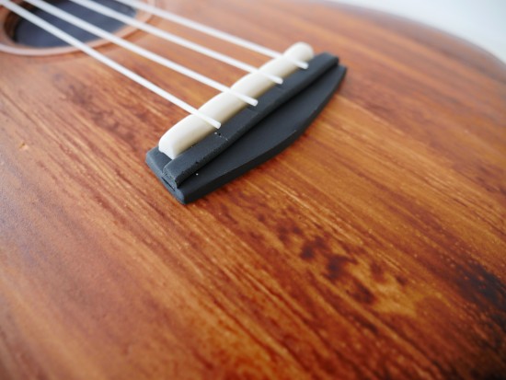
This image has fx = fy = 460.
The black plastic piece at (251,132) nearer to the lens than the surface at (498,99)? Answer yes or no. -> yes
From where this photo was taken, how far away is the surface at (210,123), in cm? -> 14.4 centimetres
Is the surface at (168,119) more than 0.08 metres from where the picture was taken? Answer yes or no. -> yes
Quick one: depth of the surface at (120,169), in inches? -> 5.7 inches
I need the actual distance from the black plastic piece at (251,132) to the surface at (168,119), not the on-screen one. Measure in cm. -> 3.0 centimetres
